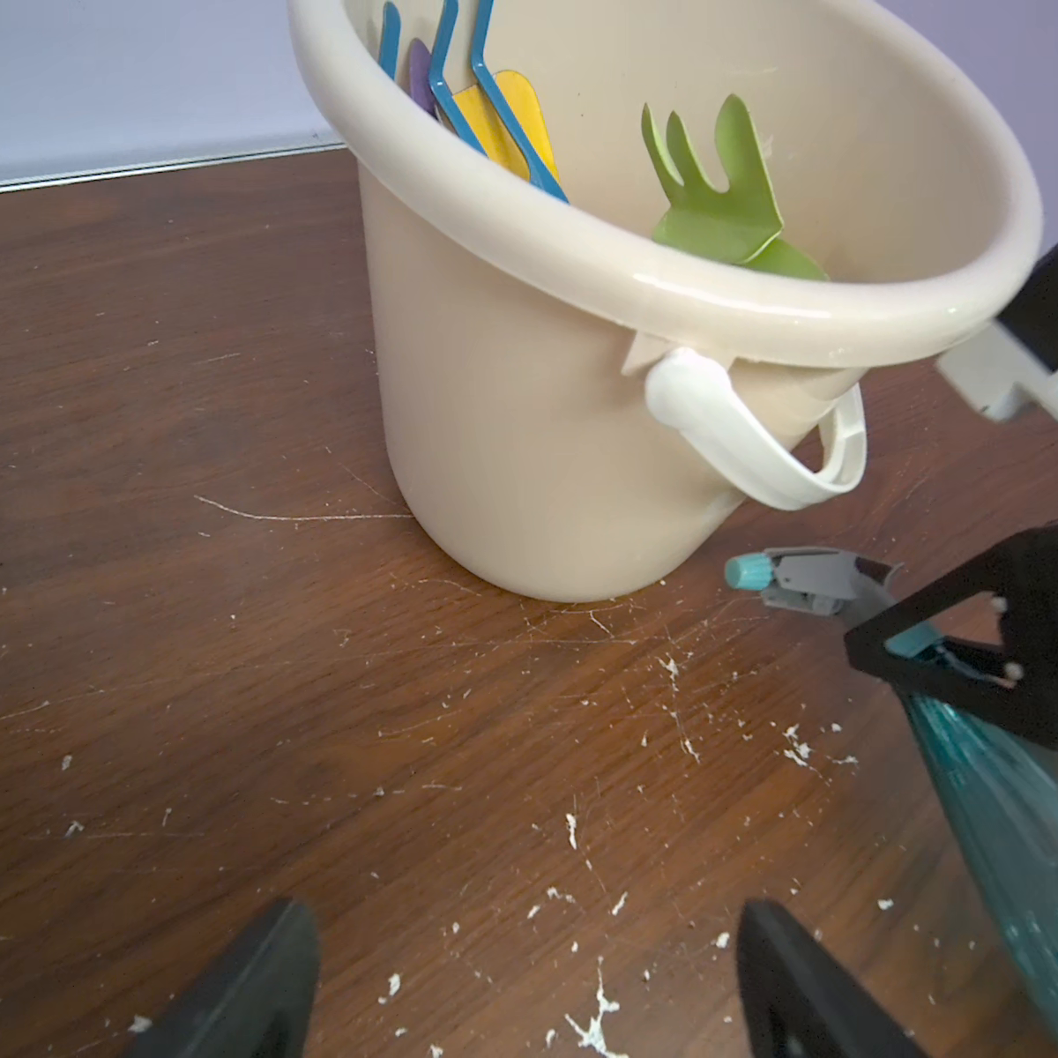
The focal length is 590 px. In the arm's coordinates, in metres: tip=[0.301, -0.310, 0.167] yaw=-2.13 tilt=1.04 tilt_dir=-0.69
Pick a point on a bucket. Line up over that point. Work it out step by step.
Bucket: pixel (495, 413)
Going straight down, the gripper lands at: (434, 939)
Gap right in the picture ≈ -0.001 m
Gap up in the picture ≈ 0.123 m
Picture right, in the arm's axes = (cos(yaw), sin(yaw)) = (cos(-2.13), sin(-2.13)) = (-0.531, -0.848)
Picture up, in the arm's axes = (-sin(yaw), cos(yaw)) = (0.848, -0.531)
Move = gap right × picture right + gap up × picture up = -0.001 × (-0.531, -0.848) + 0.123 × (0.848, -0.531) = (0.105, -0.064) m
Goal = tip + move = (0.301, -0.310) + (0.105, -0.064) = (0.406, -0.374) m
Length of the move = √(0.105² + (-0.064)²) = 0.123 m
Lined up to begin with (within 0.02 m)? 0.123 ≥ 0.02, so no
